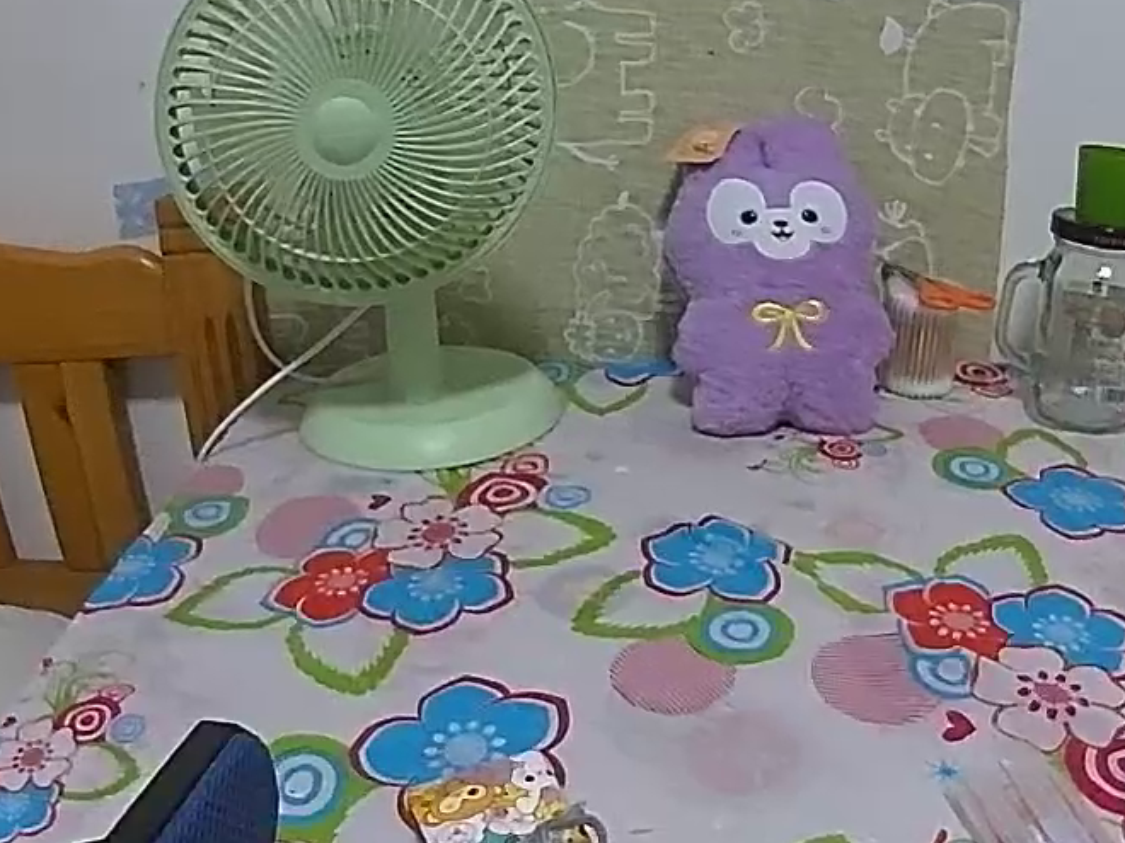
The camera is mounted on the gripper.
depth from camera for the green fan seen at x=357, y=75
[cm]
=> about 48.4 cm
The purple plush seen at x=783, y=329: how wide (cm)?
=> about 12.5 cm
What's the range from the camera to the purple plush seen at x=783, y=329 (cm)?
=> about 65.0 cm
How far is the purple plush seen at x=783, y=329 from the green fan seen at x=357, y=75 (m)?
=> about 0.300 m
